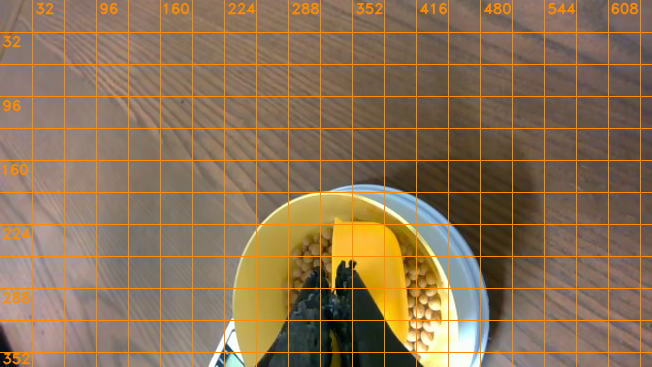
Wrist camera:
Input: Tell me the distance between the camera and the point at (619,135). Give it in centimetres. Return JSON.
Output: {"value_cm": 18.4}
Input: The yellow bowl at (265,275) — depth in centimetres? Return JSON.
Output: {"value_cm": 19.4}
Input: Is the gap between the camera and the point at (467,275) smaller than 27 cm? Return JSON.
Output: {"value": true}
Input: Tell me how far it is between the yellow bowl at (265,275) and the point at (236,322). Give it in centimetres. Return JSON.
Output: {"value_cm": 3.0}
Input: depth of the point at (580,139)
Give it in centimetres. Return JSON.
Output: {"value_cm": 19.1}
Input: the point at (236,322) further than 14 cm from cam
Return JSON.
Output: {"value": true}
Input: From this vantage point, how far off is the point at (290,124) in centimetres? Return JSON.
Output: {"value_cm": 28.7}
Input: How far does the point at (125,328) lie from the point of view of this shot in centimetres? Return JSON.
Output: {"value_cm": 35.5}
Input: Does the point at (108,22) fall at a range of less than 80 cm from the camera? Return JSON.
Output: {"value": true}
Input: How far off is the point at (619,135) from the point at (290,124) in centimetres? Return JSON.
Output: {"value_cm": 22.1}
